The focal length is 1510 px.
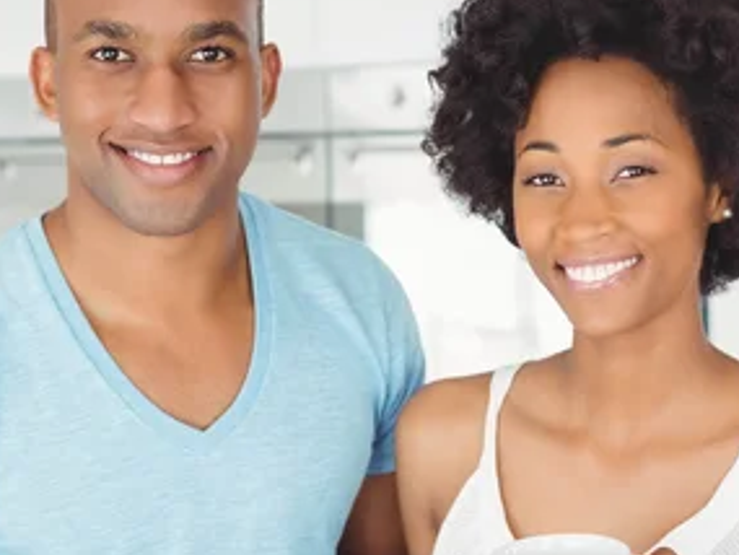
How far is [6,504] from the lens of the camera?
117 centimetres

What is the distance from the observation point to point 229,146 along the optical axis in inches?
48.4

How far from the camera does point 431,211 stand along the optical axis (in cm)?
255

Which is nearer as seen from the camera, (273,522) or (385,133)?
(273,522)

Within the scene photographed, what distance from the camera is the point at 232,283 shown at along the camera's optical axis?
52.0 inches

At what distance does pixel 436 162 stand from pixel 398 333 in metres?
0.16

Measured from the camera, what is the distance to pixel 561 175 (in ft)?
3.82

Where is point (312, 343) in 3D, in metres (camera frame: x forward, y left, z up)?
(1.29, 0.05, -0.06)

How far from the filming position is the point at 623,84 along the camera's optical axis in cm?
117

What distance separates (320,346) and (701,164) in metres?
0.35

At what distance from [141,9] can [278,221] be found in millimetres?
270

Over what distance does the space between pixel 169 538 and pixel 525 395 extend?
12.5 inches

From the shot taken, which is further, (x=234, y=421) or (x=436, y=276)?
(x=436, y=276)

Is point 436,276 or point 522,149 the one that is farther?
point 436,276

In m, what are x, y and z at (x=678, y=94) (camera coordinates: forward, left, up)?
(1.18, -0.24, 0.14)

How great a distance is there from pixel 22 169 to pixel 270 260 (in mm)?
1521

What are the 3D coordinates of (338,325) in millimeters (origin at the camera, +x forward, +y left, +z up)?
(1330, 27, -42)

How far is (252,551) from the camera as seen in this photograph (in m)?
1.21

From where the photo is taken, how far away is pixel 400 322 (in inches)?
54.3

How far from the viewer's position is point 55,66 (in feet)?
4.17

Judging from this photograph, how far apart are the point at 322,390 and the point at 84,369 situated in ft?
0.66
